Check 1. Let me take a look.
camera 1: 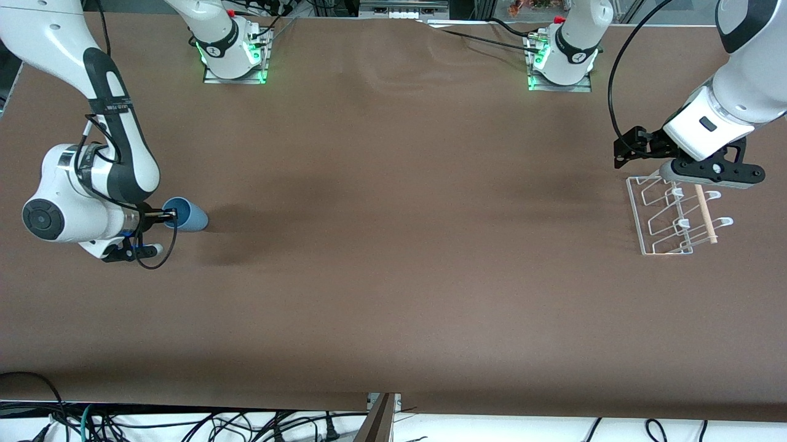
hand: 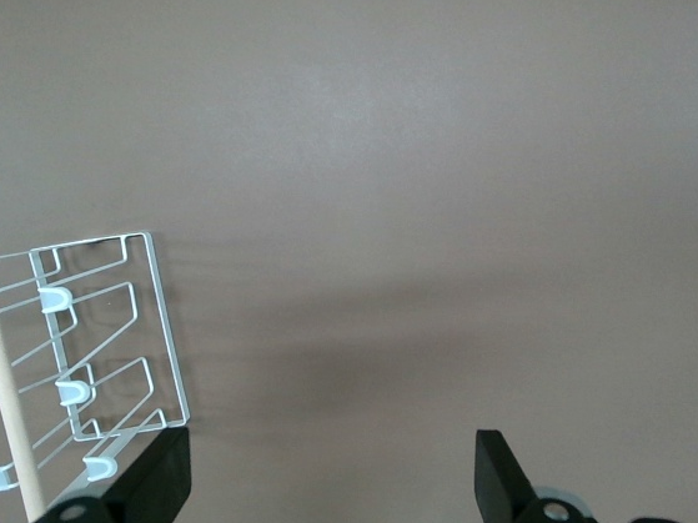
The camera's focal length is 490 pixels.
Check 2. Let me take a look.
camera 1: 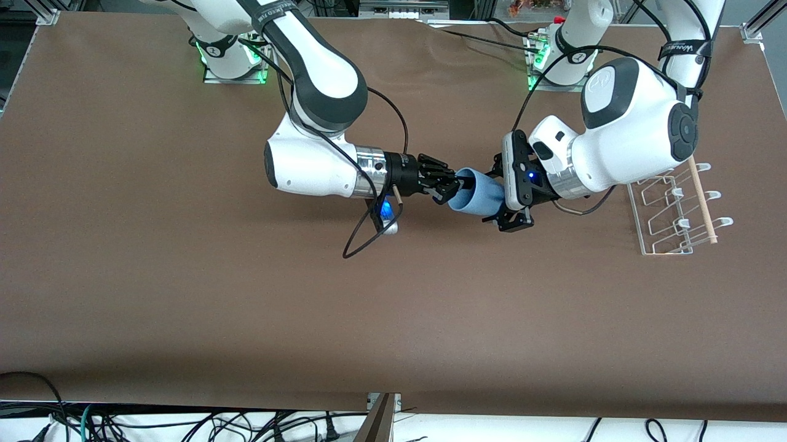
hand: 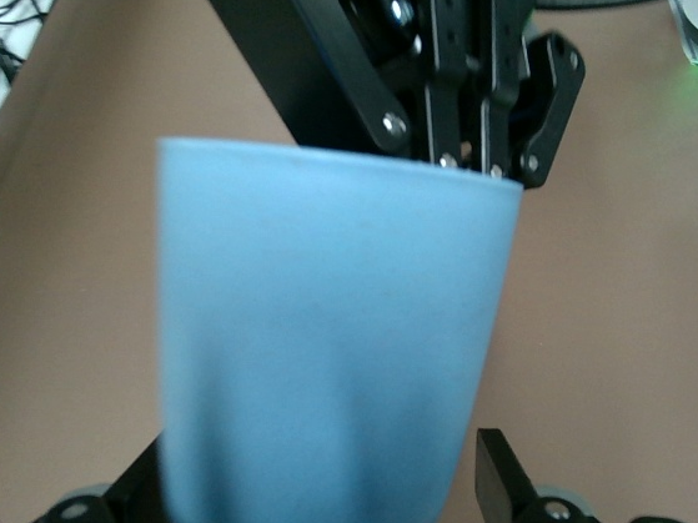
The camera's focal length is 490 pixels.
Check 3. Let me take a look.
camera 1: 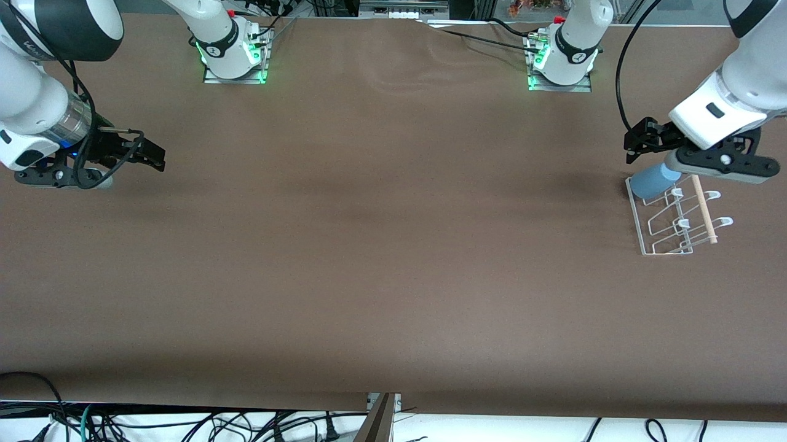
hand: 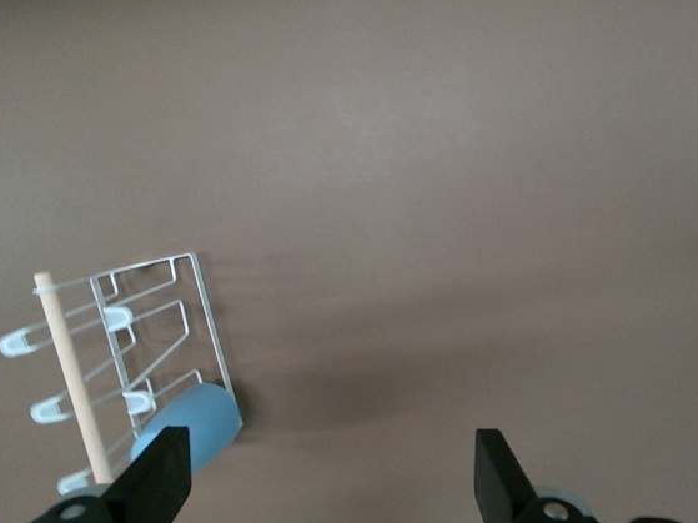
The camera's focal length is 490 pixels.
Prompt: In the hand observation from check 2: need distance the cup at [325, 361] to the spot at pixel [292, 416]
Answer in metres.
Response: 0.014

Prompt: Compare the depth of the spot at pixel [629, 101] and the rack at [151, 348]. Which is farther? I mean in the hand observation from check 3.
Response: rack at [151, 348]

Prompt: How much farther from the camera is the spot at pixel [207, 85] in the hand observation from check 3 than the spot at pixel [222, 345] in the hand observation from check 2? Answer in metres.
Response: 0.451

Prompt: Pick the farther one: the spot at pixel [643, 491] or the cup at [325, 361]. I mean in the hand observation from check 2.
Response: spot at pixel [643, 491]

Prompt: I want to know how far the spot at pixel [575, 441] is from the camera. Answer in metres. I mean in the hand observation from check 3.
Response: 0.569

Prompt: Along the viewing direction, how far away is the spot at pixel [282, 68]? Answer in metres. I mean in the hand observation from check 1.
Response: 0.506

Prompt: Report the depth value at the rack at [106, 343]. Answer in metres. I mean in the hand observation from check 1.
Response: 0.550

